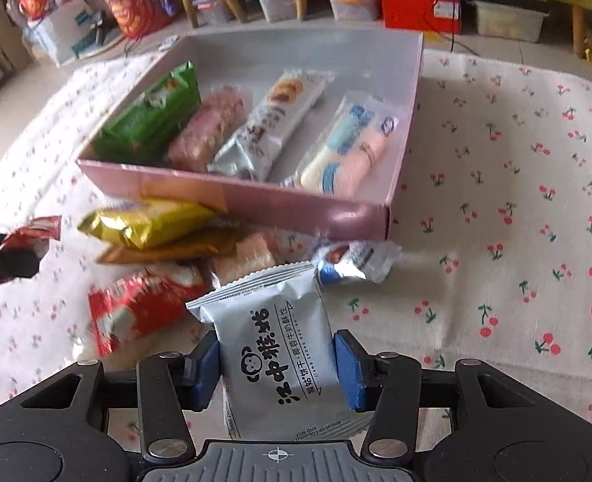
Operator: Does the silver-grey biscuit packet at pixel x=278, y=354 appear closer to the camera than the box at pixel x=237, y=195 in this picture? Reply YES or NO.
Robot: YES
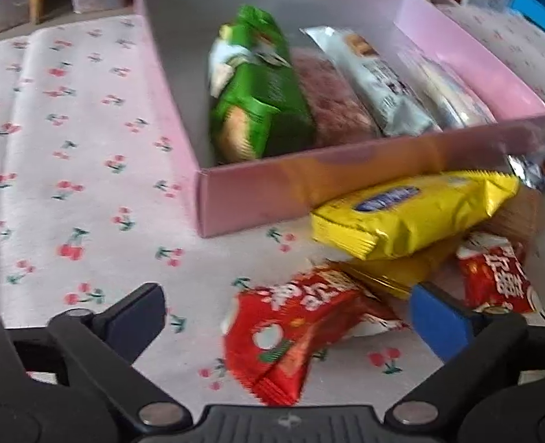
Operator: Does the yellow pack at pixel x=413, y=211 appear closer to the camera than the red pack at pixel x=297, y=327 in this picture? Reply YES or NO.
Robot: NO
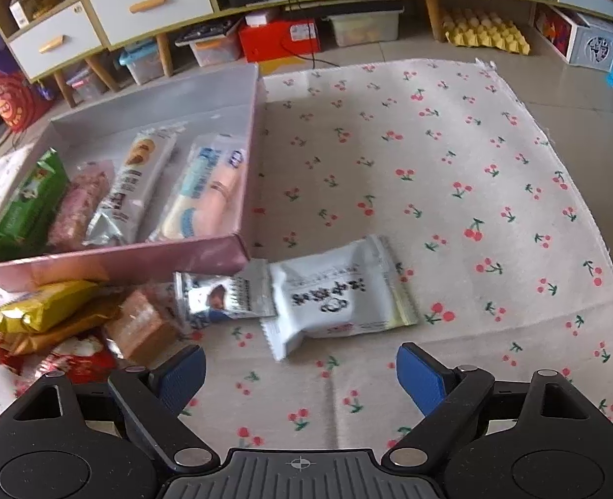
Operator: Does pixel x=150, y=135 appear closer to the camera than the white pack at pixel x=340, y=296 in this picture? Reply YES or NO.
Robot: NO
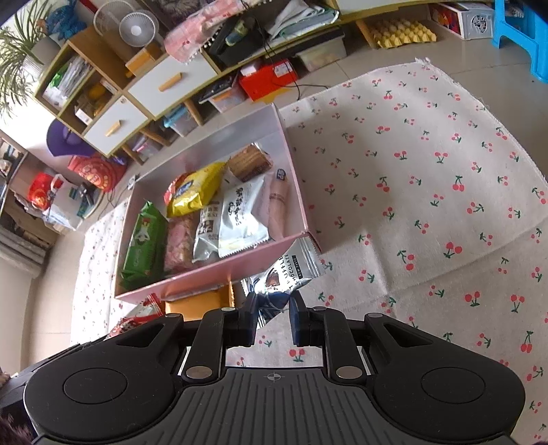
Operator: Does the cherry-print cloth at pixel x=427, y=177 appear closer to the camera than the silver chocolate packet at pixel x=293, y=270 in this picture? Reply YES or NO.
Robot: NO
